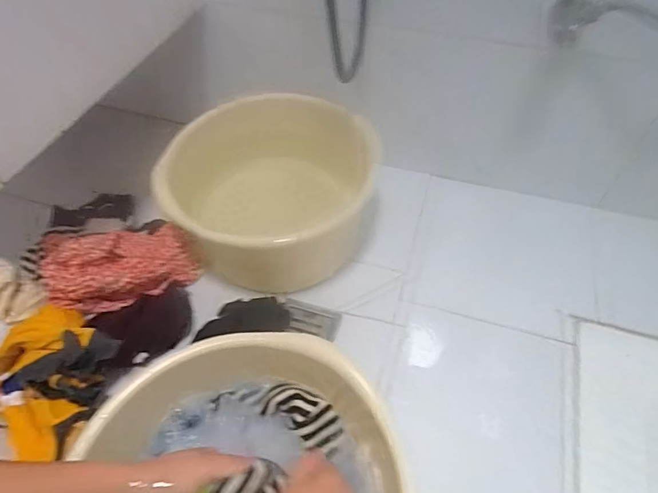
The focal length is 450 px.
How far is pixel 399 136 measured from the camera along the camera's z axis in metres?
0.89

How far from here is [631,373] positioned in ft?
2.21

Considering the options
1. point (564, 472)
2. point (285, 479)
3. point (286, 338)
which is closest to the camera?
point (285, 479)

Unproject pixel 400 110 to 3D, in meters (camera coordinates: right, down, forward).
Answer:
(0.134, -0.253, 0.841)

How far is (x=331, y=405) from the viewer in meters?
0.55

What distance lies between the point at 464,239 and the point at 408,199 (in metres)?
0.14

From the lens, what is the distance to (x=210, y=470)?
1.224 ft

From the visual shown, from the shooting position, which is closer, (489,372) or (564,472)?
(564,472)

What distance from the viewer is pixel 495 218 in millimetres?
850

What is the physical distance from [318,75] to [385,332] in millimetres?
538

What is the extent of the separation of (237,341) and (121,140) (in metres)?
0.74

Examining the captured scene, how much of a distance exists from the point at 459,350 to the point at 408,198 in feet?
1.10

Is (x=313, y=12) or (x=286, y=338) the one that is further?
(x=313, y=12)

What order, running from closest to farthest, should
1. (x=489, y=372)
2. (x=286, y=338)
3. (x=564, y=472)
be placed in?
(x=286, y=338) → (x=564, y=472) → (x=489, y=372)

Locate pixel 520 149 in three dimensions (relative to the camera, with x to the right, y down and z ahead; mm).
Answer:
(355, -180, 839)

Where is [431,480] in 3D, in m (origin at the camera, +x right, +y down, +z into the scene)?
(0.134, 0.309, 0.595)

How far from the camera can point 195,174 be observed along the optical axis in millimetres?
790

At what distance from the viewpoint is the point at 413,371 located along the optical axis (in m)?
0.67

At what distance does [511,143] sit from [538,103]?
91mm

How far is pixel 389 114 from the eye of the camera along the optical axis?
85.3cm

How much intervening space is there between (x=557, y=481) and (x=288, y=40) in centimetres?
82.9

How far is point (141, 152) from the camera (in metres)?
1.05

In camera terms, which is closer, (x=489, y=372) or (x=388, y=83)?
(x=489, y=372)
